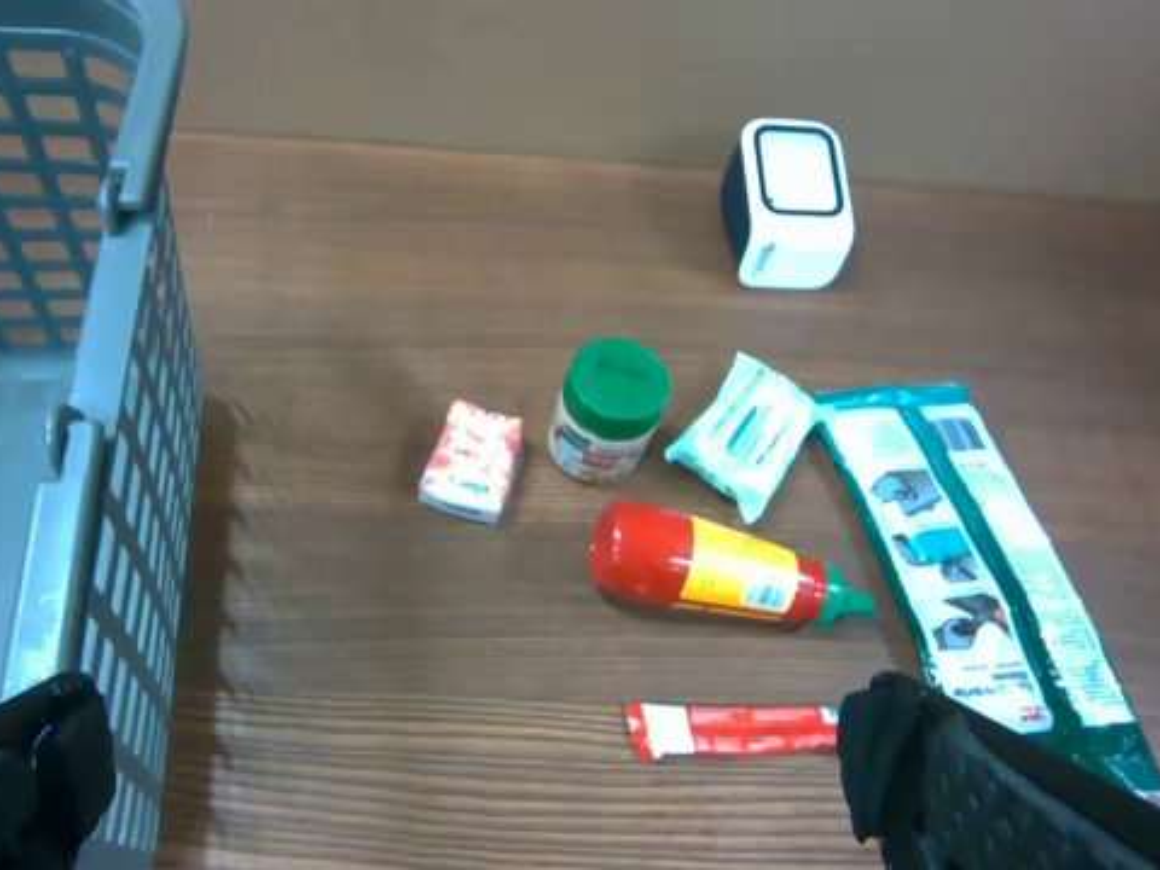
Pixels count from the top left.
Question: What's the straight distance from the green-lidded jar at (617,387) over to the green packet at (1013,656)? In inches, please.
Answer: roughly 11.7 inches

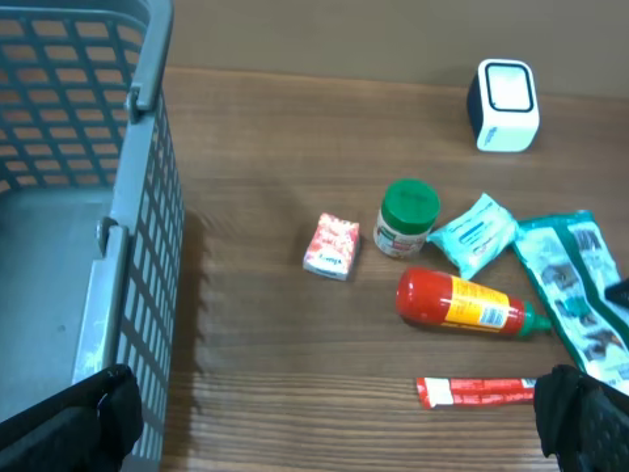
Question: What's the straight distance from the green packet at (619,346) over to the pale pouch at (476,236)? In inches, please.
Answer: roughly 8.0 inches

